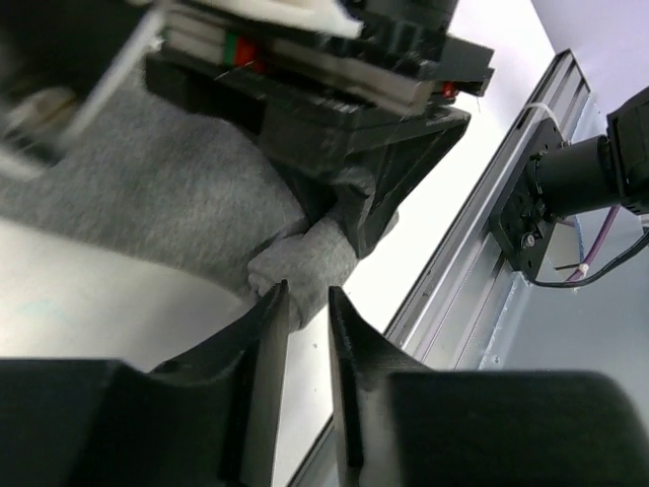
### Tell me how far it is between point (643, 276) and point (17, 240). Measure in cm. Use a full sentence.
Going straight from point (643, 276) to point (17, 240) covers 70 cm.

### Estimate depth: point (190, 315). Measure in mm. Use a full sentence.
Point (190, 315) appears at a camera distance of 167 mm.

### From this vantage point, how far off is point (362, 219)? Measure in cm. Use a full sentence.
In this image, the depth of point (362, 219) is roughly 15 cm.

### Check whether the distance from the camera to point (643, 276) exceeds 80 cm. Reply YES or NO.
NO

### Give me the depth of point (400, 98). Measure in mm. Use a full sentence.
Point (400, 98) has a depth from the camera of 76 mm.

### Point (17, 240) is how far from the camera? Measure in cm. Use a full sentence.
Relative to the camera, point (17, 240) sits at a depth of 14 cm.

